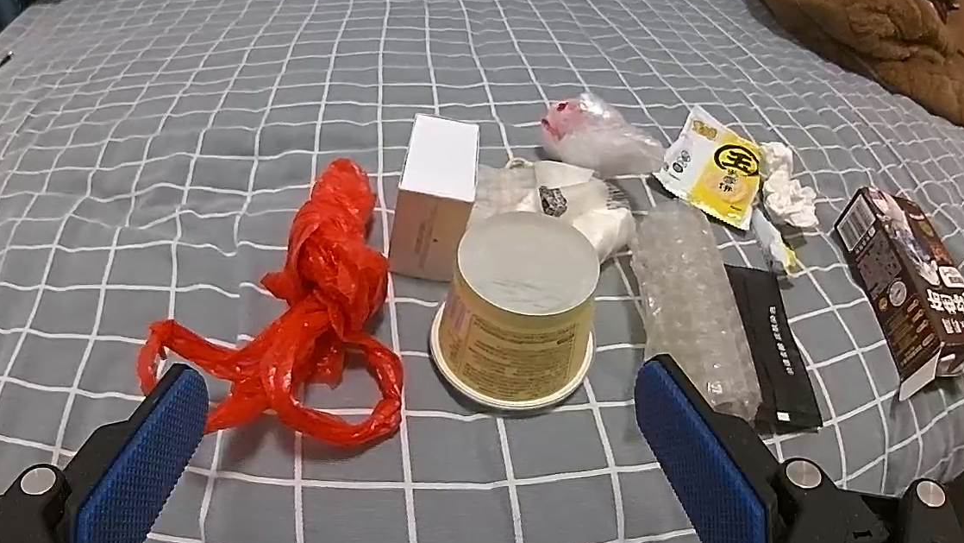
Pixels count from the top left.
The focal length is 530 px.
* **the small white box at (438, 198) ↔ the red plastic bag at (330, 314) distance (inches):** 3.2
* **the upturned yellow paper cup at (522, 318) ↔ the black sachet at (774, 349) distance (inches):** 6.9
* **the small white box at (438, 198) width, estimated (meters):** 0.039
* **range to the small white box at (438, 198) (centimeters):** 27.2
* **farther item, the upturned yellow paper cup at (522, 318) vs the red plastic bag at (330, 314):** red plastic bag
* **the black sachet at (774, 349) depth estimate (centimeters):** 25.5
